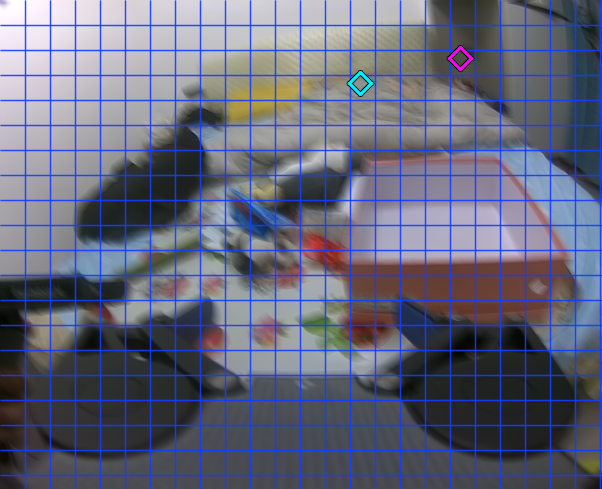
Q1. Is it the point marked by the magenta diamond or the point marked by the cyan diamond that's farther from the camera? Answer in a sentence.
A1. The point marked by the magenta diamond sits farther back.

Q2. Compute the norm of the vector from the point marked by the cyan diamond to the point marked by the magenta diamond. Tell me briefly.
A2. approx 1.2 m

